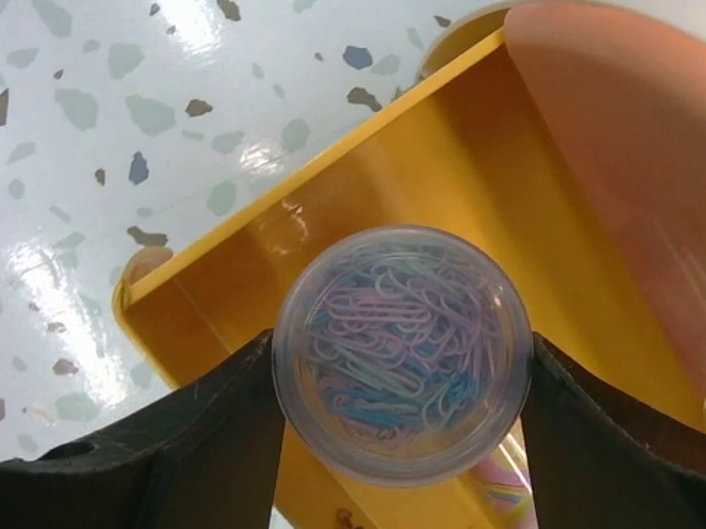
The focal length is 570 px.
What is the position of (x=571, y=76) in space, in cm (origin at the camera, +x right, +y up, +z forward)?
(4.8, 4.2, 12.3)

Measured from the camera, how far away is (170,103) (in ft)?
0.975

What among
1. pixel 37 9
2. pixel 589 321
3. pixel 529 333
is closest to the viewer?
pixel 529 333

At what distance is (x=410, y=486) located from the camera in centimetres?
12.6

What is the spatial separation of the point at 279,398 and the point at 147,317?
0.144ft

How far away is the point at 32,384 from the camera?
0.302m

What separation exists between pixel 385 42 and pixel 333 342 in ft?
0.747

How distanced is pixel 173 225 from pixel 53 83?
8.6 centimetres

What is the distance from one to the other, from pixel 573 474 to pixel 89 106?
0.924 feet

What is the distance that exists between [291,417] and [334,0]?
0.805 feet

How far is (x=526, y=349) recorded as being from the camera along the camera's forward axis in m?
0.128

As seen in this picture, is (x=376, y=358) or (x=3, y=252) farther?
(x=3, y=252)

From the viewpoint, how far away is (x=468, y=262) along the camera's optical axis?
131mm

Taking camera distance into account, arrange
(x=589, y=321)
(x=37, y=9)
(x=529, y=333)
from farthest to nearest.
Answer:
(x=37, y=9) → (x=589, y=321) → (x=529, y=333)

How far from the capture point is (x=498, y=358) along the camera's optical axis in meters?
0.128

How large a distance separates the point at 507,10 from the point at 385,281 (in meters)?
0.075

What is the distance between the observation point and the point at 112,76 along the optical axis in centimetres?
29.1

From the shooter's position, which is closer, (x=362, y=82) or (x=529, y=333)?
(x=529, y=333)

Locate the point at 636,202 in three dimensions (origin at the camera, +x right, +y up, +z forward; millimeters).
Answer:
(67, 15, 129)

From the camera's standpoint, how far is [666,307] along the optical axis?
14.5 centimetres

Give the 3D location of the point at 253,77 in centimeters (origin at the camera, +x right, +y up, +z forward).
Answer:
(-5.1, 9.6, 30.2)

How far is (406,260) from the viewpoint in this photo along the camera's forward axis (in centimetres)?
13.4
